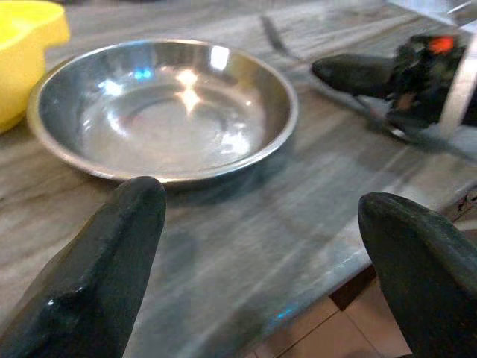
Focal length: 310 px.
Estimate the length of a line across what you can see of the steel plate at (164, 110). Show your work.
Actual span ≈ 15.0 cm
Edges: (28, 106), (297, 115)
Span in pixels = √((297 - 28)² + (115 - 106)²) = 269 px
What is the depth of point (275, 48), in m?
0.309
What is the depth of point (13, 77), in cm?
15.9
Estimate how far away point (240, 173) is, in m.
0.179
